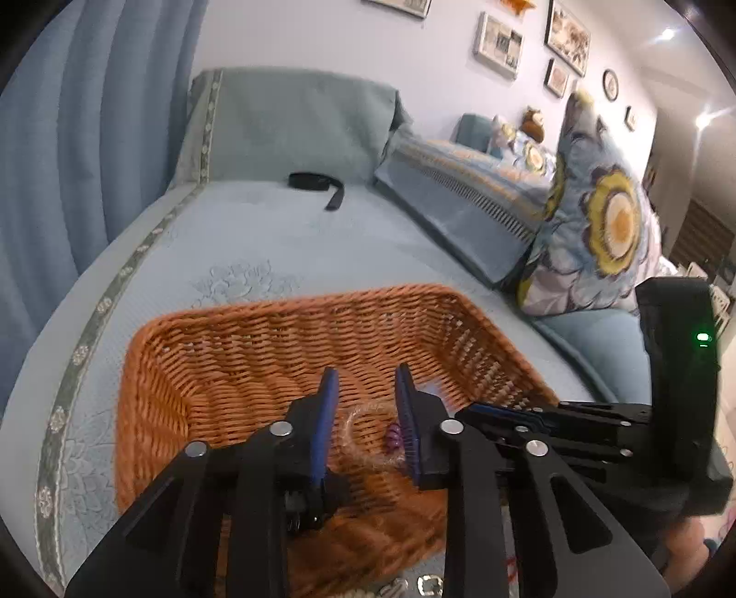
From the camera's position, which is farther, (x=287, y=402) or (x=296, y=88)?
(x=296, y=88)

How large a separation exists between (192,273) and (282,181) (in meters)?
0.67

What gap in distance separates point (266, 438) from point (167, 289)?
315 mm

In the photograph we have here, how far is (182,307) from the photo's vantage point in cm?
26.8

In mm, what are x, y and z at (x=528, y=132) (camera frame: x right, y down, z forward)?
(895, -959, 1172)

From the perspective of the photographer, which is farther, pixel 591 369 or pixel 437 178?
pixel 437 178

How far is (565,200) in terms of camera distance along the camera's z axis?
32.6cm

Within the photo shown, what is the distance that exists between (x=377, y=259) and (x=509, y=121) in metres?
1.40

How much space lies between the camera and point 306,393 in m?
0.21

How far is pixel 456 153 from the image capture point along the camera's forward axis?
690 mm

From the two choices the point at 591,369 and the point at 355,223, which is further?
the point at 355,223

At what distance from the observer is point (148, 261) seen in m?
0.34

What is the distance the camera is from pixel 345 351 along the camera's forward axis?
0.24m

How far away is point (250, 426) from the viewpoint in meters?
0.17

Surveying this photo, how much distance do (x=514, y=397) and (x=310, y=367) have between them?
173mm

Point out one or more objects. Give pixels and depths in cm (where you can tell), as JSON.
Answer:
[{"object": "folded quilt", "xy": [460, 198], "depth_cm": 59.9}, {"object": "purple spiral band", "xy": [394, 437]}, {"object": "orange wicker basket", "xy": [257, 350], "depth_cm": 20.7}, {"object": "black strap", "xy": [317, 182], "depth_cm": 82.6}, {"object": "plastic wrap", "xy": [363, 423], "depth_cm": 18.9}]

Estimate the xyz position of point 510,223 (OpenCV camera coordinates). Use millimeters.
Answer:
(269, -153, 471)

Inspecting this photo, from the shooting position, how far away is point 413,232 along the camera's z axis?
63.1cm
